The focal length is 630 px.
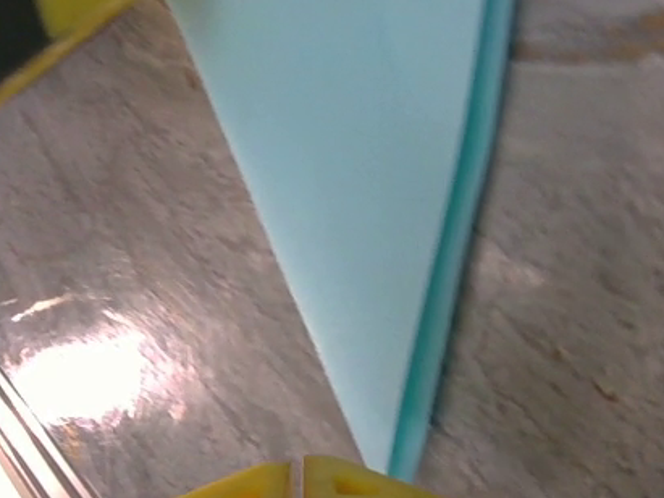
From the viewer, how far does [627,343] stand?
0.085m

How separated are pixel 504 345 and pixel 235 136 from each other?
0.068 meters

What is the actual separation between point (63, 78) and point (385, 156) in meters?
0.116

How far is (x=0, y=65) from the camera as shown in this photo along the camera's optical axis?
9.9 cm

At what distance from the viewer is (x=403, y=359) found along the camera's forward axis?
0.112 meters

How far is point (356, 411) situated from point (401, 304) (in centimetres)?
2.7

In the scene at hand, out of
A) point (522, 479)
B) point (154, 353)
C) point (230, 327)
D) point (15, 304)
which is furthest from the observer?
point (15, 304)

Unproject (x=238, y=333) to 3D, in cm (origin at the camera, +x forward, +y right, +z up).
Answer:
(14.4, -2.2, -2.0)

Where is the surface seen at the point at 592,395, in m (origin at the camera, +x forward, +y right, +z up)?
(0.090, 0.036, -0.020)

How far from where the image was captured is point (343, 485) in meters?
0.082

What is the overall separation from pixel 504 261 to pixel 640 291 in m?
0.019

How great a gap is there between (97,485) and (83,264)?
3.58 inches

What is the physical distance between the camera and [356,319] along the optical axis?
0.385 ft

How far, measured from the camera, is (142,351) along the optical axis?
17.9 centimetres

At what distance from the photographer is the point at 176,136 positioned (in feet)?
0.470

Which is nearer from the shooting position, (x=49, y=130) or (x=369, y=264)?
(x=369, y=264)

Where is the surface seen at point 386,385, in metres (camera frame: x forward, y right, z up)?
(0.116, 0.010, -0.025)

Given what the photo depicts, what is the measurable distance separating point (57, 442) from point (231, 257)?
162 millimetres

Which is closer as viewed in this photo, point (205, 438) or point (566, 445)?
point (566, 445)

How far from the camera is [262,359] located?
14.0 centimetres

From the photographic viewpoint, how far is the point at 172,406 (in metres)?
0.174

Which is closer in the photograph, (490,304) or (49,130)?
(490,304)

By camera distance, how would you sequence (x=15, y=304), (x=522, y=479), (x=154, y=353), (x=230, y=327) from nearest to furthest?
(x=522, y=479) → (x=230, y=327) → (x=154, y=353) → (x=15, y=304)
